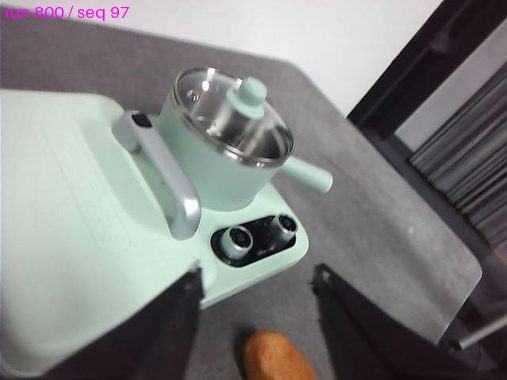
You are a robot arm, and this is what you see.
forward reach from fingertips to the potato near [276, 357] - 17 centimetres
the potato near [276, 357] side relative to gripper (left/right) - right
